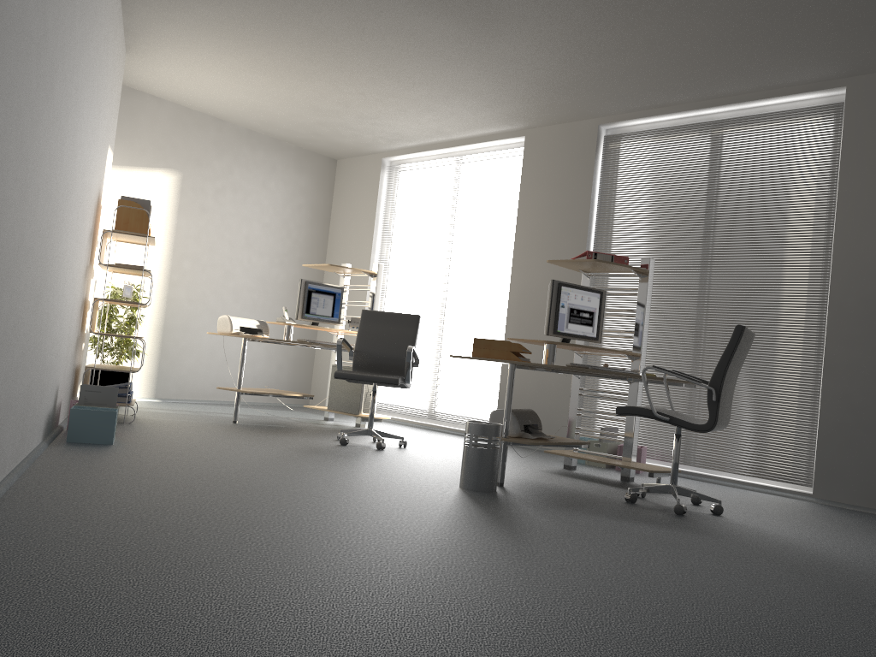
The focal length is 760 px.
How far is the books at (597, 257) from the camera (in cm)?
533.6
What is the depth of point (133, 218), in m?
5.68
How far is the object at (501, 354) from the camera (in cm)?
461.9
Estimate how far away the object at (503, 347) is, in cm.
462.2
